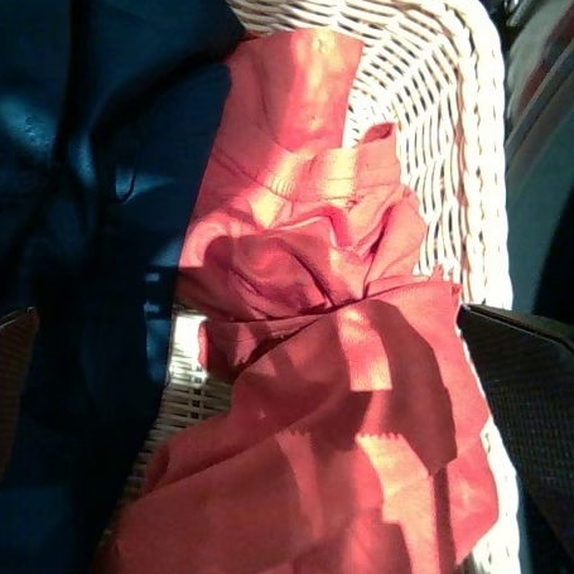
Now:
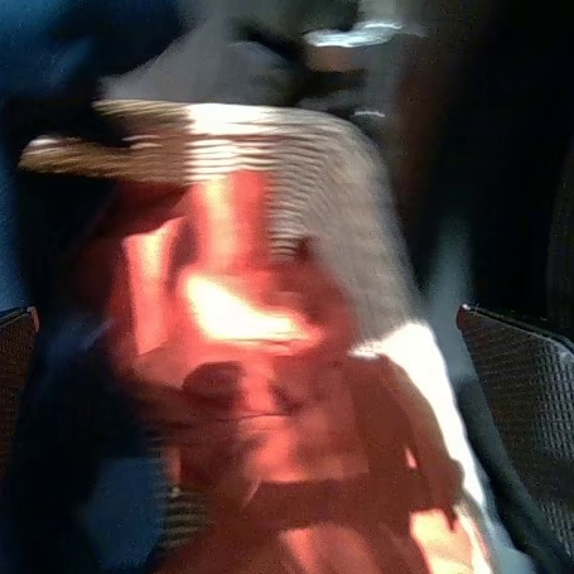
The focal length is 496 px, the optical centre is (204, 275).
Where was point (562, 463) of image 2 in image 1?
on the gripper
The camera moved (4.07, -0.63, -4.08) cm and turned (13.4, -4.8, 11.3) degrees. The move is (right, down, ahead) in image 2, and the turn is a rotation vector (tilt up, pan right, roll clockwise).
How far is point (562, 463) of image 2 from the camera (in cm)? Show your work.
Match in image 1: it moves with the camera, so can't triangulate
Depth by eye ≈ 9.9 cm
